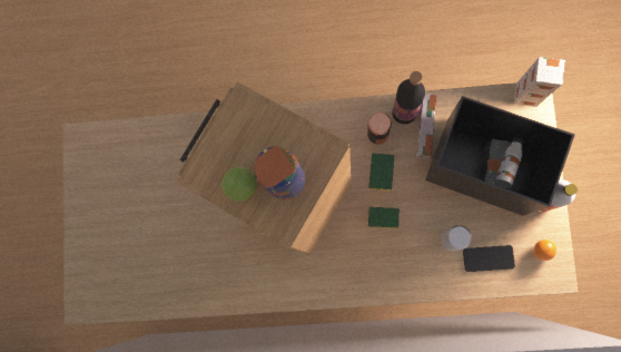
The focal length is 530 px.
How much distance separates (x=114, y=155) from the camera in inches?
66.18

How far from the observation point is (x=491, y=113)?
1.42 meters

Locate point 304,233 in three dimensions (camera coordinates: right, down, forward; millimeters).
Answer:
(-13, 126, 1157)

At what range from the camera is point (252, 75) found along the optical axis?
7.946ft

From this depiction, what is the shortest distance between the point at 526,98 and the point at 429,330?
0.80 metres

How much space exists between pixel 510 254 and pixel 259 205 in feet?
2.70

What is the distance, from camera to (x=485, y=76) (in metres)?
2.33

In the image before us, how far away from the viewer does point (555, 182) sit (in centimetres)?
134.0

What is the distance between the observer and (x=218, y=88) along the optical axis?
2424 millimetres

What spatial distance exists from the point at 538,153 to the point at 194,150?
1019 millimetres

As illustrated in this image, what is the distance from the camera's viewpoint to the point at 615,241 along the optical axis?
85.19 inches

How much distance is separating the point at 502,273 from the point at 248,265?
2.448 ft

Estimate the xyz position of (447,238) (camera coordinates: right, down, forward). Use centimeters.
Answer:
(37.5, 17.2, 143.2)

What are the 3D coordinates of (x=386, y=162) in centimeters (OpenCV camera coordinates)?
(22.7, -4.0, 157.4)

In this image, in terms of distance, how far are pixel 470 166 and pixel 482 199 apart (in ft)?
0.35

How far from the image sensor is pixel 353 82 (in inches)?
93.53

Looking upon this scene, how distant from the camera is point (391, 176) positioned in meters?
1.56

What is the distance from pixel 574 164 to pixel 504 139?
852 millimetres
